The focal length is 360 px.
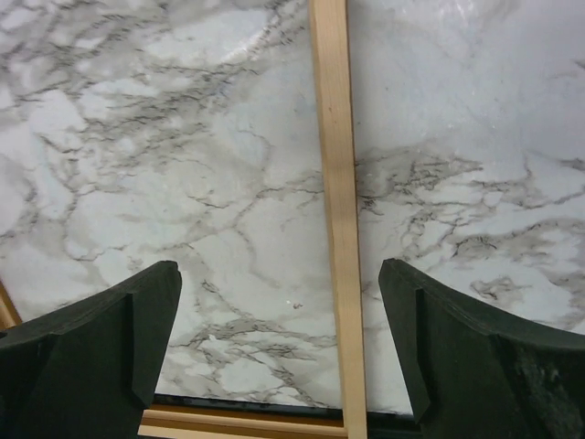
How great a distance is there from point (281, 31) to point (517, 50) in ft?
0.402

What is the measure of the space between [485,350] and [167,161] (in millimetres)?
219

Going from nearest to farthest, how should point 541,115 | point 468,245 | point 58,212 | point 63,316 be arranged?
point 63,316 → point 541,115 → point 468,245 → point 58,212

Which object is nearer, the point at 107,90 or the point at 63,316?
the point at 63,316

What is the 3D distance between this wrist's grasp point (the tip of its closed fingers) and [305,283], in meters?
0.113

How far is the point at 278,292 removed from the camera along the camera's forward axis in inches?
10.48

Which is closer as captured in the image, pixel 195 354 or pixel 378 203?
pixel 378 203

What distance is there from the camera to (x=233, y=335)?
29.2cm

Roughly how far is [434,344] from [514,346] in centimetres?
3.6

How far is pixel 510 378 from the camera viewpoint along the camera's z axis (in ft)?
0.203

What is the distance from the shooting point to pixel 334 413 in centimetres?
30.8

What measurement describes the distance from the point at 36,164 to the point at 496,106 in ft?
1.004

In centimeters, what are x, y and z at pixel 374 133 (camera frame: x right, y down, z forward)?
(4.6, -5.1, 20.8)

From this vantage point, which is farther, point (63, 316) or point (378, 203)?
point (378, 203)

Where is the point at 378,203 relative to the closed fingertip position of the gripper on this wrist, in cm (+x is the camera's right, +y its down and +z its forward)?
(5.9, -3.1, 7.6)

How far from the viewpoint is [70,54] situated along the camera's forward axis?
0.221m

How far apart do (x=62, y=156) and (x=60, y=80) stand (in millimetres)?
53

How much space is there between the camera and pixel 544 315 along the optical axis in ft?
0.772

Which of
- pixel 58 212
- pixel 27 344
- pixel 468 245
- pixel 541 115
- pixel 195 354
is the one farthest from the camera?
pixel 195 354

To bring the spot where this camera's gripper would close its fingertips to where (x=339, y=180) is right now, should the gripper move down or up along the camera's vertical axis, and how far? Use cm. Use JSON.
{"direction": "up", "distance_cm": 4.3}

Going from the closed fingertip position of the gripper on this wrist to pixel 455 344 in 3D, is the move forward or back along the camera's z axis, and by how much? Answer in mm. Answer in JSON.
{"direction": "back", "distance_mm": 66}

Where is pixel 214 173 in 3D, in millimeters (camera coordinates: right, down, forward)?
(-53, -32, 236)

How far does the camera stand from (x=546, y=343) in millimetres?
61

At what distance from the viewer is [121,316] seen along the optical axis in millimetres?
98

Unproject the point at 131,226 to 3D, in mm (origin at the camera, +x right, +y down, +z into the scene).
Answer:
(-122, 4, 266)

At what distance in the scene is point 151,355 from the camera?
11.8 centimetres

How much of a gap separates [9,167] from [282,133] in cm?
21.2
